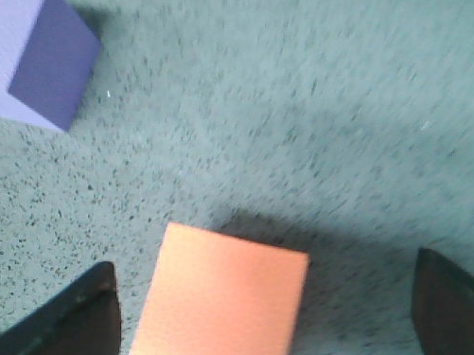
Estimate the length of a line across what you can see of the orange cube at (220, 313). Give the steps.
Physical span ≈ 5.8 cm
Edge pixels: (149, 292), (291, 334)
Span in pixels = √((291 − 149)² + (334 − 292)²) = 148 px
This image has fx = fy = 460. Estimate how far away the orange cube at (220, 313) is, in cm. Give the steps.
Distance from the camera = focal length × physical span ÷ span in pixels = 460 × 5.8 ÷ 148 = 18.0 cm
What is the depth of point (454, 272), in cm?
10.0
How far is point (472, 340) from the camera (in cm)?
8.6
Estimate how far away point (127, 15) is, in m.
0.289
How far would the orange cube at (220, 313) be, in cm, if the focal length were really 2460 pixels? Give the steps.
Distance from the camera = focal length × physical span ÷ span in pixels = 2460 × 5.8 ÷ 148 = 96.4 cm
